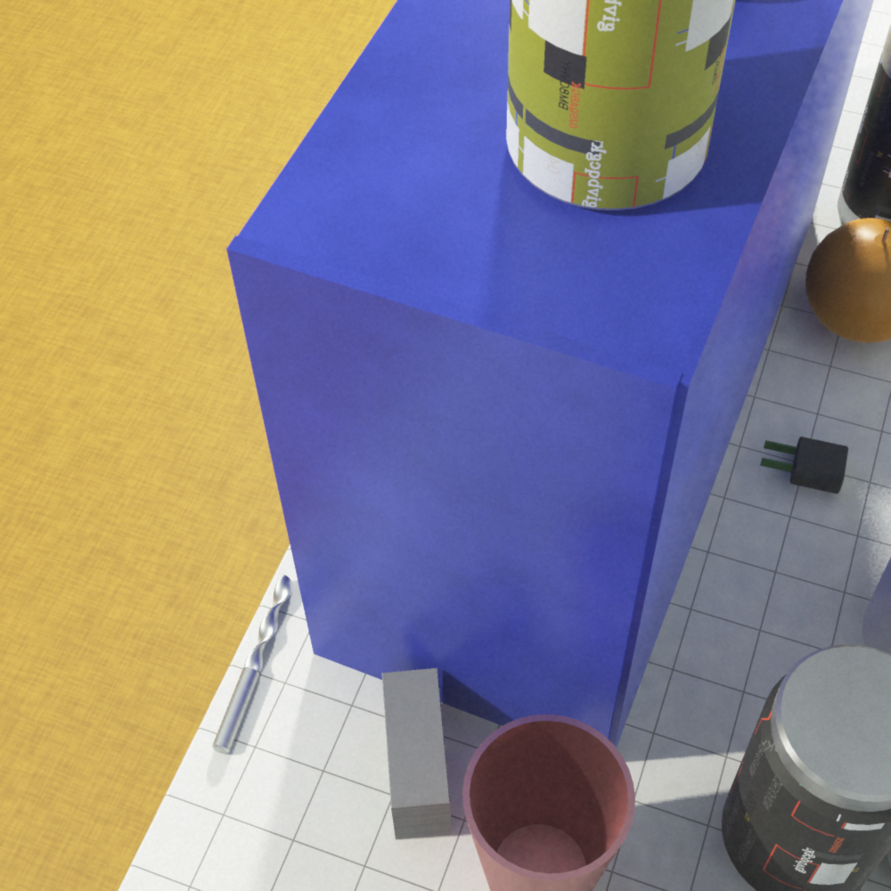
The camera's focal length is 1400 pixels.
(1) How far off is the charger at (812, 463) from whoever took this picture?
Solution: 79.7 cm
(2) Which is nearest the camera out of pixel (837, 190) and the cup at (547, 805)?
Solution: the cup at (547, 805)
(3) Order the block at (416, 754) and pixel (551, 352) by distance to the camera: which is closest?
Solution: pixel (551, 352)
